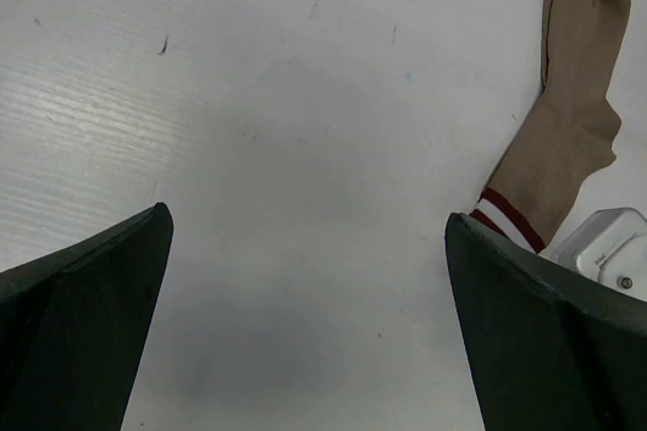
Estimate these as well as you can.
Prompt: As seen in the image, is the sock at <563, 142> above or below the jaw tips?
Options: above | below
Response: above

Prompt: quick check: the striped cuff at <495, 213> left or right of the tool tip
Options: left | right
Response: right

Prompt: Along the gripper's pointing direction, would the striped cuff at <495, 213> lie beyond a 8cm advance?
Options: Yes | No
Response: Yes

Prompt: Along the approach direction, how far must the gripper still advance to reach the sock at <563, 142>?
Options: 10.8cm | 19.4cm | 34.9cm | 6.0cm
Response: 19.4cm

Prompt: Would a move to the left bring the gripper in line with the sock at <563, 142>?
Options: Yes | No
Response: No

